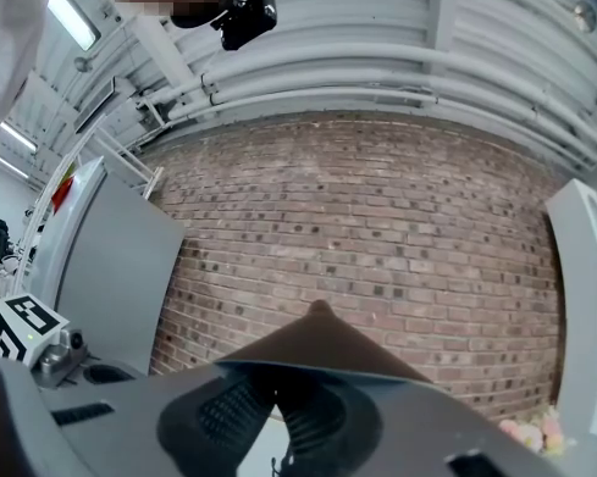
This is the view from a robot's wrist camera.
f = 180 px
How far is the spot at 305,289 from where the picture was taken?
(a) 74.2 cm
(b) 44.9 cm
(a)
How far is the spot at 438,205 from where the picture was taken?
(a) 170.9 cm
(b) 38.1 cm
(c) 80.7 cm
(c)
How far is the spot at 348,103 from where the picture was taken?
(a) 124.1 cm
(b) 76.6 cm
(a)
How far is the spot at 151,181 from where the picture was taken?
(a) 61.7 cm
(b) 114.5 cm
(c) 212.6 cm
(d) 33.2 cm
(b)
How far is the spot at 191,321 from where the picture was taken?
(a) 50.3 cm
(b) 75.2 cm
(b)
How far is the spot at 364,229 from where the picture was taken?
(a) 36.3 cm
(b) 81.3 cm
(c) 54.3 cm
(b)
